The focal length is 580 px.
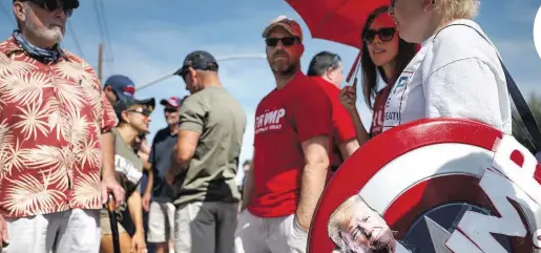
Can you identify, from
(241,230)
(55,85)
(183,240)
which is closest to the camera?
(55,85)

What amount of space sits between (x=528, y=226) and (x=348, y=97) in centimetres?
163

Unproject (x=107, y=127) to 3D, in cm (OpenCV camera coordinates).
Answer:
(-90, 1, 320)

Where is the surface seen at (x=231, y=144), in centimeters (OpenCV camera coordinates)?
(-28, 13, 412)

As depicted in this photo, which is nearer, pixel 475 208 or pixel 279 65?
pixel 475 208

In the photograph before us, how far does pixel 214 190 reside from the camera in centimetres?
407

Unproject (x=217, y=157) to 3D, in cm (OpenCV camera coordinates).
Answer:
(-37, 22, 406)

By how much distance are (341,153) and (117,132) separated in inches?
73.2

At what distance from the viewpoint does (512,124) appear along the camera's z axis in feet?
5.46

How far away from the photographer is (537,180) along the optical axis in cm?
140

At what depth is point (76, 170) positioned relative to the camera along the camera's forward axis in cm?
281

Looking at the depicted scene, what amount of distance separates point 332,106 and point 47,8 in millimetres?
1526

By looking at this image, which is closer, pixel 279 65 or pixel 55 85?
pixel 55 85

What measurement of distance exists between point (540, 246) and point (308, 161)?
62.6 inches

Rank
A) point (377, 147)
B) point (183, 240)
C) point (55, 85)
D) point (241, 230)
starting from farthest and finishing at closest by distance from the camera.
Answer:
point (183, 240)
point (241, 230)
point (55, 85)
point (377, 147)

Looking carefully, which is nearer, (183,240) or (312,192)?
(312,192)

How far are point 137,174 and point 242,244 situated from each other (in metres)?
1.39

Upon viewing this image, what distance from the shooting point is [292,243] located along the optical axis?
3007 mm

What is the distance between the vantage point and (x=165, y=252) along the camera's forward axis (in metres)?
6.41

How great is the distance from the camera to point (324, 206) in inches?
55.4

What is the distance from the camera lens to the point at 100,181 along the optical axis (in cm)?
302

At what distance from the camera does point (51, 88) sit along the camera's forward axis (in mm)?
2748

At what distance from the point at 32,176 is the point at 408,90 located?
1832mm
